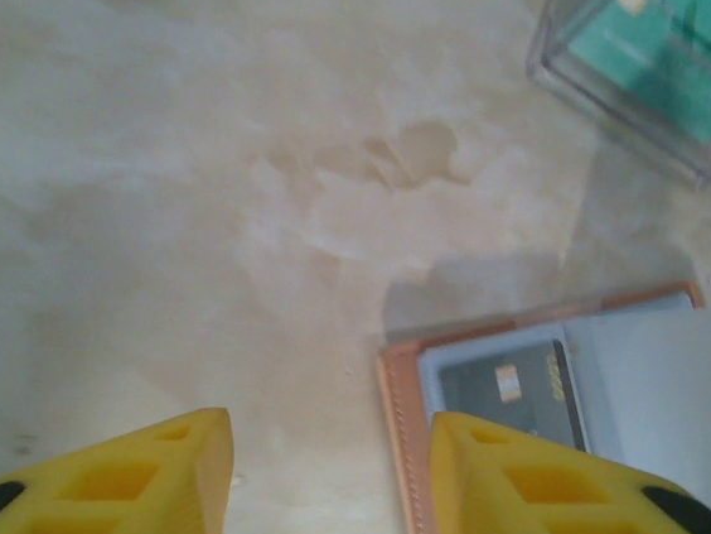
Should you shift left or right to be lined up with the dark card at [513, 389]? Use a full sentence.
To reach the dark card at [513, 389], the hand has to go right.
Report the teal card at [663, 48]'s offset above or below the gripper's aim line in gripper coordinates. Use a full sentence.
The up/down move of the end effector in its own frame that lines it up with the teal card at [663, 48] is 59mm up.
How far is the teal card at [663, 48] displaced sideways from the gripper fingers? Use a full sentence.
Measured left/right from the fingertips, the teal card at [663, 48] sits 139mm right.
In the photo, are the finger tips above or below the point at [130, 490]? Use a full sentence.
The finger tips appear above the point at [130, 490] in the photo.
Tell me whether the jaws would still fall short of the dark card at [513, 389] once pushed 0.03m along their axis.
Yes
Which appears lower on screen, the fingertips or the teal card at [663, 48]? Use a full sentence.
In the photo, the fingertips appear lower than the teal card at [663, 48].
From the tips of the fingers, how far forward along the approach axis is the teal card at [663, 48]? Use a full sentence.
The fingertips would draw level with the teal card at [663, 48] after a forward move of 154mm.
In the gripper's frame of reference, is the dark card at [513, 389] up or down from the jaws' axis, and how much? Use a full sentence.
The up/down move of the end effector in its own frame that lines it up with the dark card at [513, 389] is 45mm down.
